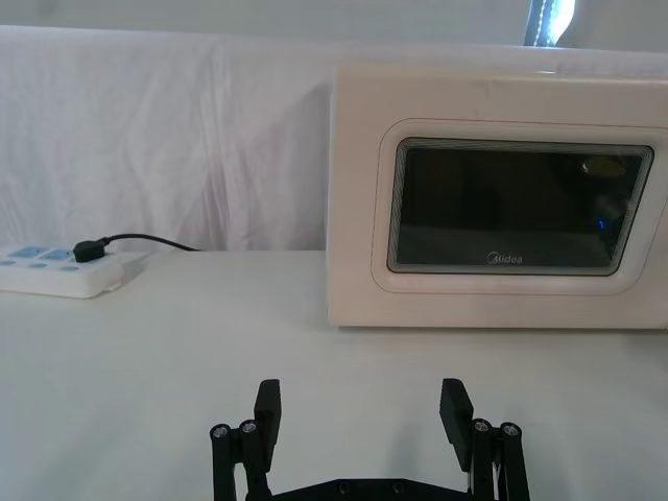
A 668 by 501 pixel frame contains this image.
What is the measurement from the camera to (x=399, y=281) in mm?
401

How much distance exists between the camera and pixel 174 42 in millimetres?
572

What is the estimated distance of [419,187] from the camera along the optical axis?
0.367m

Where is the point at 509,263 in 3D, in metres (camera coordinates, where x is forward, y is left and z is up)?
(0.402, -0.167, -0.013)

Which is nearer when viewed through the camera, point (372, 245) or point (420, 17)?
point (372, 245)

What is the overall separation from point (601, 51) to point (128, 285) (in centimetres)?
77.7

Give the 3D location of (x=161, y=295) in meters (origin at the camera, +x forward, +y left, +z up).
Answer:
(0.485, 0.208, -0.054)

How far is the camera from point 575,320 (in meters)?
0.423

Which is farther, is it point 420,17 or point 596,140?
point 420,17

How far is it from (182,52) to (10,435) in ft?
1.628

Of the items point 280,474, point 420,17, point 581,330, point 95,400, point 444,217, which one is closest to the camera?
point 280,474

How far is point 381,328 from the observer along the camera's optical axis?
0.435 m

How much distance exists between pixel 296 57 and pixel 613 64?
50.2cm

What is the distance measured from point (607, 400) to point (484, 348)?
0.350ft

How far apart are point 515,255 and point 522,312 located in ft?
0.209

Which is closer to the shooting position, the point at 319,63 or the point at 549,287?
the point at 549,287

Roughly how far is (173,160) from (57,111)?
0.555ft

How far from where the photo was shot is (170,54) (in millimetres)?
573

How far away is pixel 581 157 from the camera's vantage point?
0.361 m

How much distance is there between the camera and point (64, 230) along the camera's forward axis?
0.645 meters

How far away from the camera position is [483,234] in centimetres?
38.9

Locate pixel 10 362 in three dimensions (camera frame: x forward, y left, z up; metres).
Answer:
(0.363, 0.290, -0.100)

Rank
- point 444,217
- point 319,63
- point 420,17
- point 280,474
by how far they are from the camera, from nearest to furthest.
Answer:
1. point 280,474
2. point 444,217
3. point 319,63
4. point 420,17
